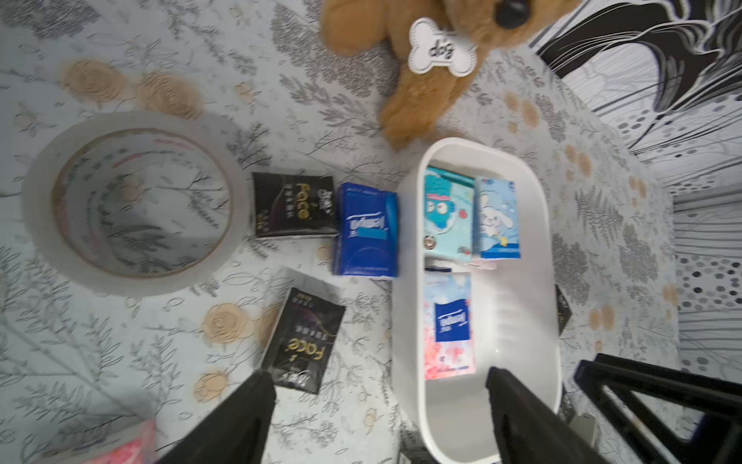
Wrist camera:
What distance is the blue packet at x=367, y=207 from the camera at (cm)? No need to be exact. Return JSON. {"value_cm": 22}
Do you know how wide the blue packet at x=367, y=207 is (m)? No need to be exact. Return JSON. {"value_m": 0.05}
